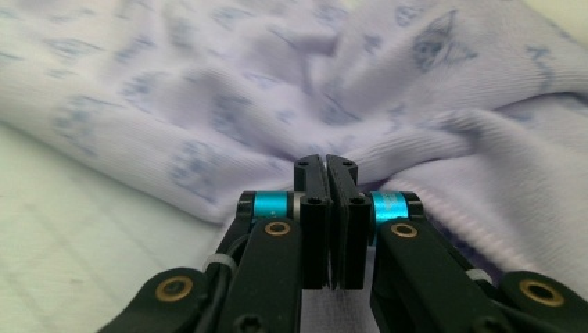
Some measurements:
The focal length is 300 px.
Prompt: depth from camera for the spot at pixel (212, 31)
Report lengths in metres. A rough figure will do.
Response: 0.22 m.

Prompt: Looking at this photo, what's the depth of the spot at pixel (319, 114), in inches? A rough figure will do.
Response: 7 in.

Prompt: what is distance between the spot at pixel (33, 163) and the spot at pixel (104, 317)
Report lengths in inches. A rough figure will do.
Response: 3 in.

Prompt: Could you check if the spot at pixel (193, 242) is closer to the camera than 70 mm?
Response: No.

